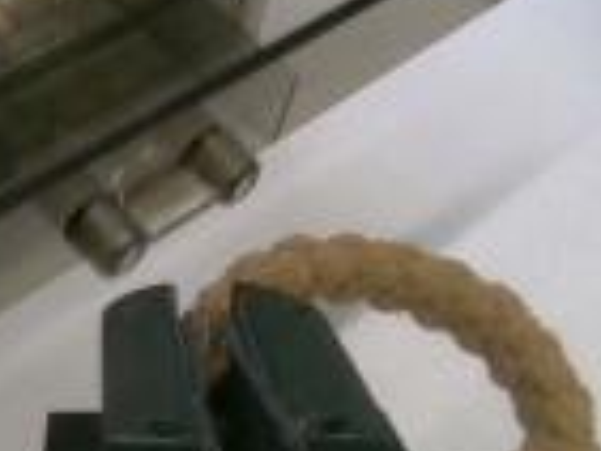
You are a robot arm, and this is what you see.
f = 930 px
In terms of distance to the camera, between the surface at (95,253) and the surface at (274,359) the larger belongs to the surface at (95,253).
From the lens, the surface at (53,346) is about 223 millimetres away.
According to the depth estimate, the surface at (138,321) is 99 millimetres from the camera.
